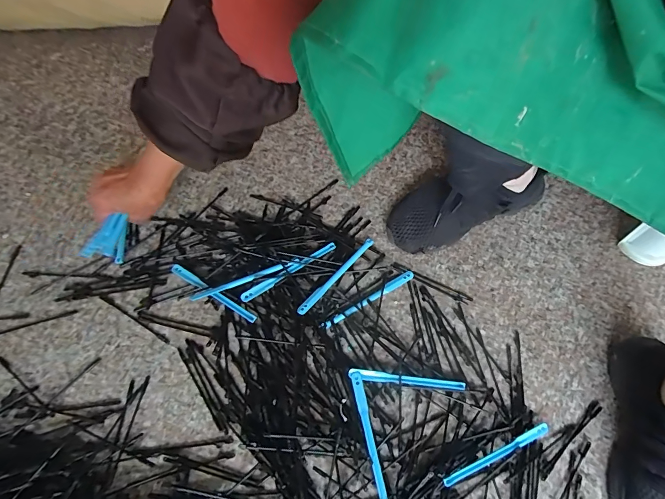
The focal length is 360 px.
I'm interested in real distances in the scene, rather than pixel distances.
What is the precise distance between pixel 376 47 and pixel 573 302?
1.548ft

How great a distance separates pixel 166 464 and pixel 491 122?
46.6 centimetres

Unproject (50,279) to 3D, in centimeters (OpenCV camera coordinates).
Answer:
(-37.2, 4.1, 50.4)

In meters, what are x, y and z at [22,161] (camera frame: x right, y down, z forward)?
(-0.465, -0.130, 0.584)

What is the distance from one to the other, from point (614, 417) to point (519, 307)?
0.554ft

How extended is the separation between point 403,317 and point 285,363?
0.164 meters

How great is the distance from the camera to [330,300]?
1.577ft

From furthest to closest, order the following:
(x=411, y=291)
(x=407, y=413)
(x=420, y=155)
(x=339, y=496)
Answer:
(x=420, y=155) → (x=411, y=291) → (x=407, y=413) → (x=339, y=496)

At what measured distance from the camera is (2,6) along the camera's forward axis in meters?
0.643

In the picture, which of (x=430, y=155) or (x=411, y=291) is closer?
(x=411, y=291)

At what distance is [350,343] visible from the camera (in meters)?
0.460

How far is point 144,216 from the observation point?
1.591ft

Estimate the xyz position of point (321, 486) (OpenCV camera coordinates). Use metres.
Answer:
(-0.011, 0.268, 0.393)

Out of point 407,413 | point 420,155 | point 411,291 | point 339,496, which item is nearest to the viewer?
point 339,496

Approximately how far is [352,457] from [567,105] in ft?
1.289

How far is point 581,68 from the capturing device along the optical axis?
0.159 m

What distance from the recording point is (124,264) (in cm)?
51.0

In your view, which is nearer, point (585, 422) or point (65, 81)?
point (585, 422)

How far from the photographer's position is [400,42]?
16.1cm

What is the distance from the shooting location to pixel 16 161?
1.918 ft

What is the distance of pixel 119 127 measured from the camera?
0.615 meters

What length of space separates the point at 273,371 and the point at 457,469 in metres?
0.243

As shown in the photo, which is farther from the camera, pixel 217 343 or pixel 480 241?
pixel 480 241
